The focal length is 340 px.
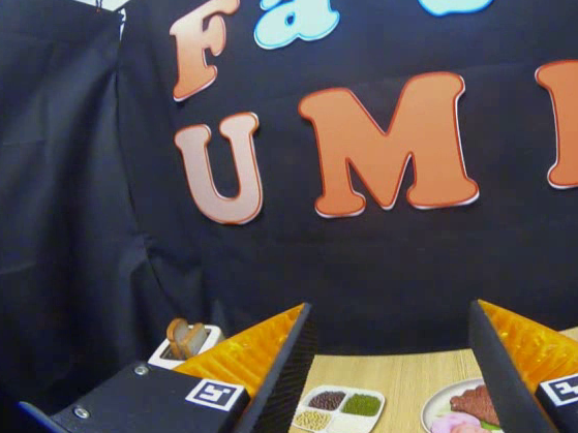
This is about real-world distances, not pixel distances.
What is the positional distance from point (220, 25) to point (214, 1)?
117 millimetres

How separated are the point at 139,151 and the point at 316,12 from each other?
75.6 cm

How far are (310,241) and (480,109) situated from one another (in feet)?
1.71

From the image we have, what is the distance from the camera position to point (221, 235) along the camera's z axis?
97.7cm

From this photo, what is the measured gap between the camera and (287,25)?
71.5 centimetres

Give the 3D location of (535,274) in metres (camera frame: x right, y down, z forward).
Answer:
(0.534, 0.175, 0.610)

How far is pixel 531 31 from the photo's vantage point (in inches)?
18.21

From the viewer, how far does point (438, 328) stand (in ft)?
2.44

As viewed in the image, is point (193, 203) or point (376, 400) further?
point (193, 203)

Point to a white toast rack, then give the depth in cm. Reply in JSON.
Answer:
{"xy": [185, 342], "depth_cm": 59.8}

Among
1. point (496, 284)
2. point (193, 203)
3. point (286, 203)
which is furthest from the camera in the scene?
point (193, 203)

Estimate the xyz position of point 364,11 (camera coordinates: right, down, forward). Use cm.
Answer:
(13.9, -52.6, 62.0)

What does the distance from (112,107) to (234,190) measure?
2.147 feet

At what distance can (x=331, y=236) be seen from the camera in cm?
79.6

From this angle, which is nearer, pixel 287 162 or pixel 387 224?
pixel 387 224

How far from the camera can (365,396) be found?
0.57m

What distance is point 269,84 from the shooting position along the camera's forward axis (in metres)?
0.77

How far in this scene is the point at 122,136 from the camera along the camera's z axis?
108.8 cm
